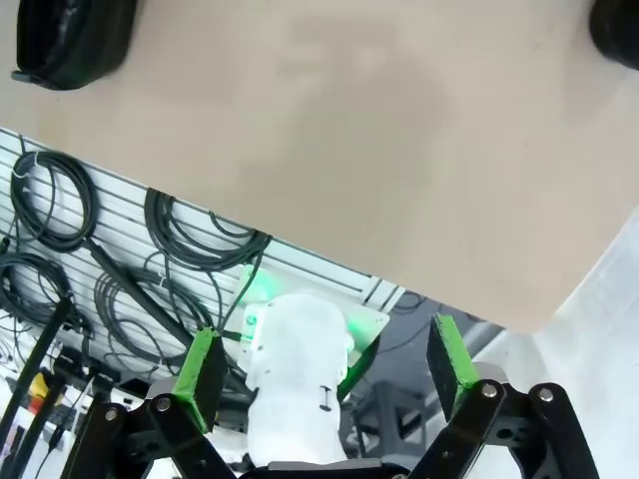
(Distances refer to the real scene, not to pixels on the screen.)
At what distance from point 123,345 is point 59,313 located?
16.0cm

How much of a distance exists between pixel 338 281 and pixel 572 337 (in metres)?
1.203

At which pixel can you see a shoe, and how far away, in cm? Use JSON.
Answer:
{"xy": [69, 35], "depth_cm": 16.1}

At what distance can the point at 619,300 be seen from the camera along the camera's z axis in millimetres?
1025

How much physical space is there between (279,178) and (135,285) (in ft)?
1.193

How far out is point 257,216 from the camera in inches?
12.73

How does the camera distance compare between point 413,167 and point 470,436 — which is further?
point 413,167

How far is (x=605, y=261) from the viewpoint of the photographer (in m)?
1.151

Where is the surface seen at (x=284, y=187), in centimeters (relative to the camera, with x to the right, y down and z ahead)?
(-3.1, -5.5, 30.7)

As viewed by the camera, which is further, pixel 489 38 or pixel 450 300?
pixel 450 300

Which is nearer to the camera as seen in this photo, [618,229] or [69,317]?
[618,229]

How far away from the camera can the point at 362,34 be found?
0.776 ft

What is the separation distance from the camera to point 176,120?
0.275 metres

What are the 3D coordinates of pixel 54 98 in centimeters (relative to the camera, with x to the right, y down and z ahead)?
(-25.3, -14.6, 25.7)

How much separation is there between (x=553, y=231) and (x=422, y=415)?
1.832 m

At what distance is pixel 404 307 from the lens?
1.550 meters

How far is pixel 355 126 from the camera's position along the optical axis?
0.907 feet

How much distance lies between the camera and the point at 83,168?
44.5 centimetres
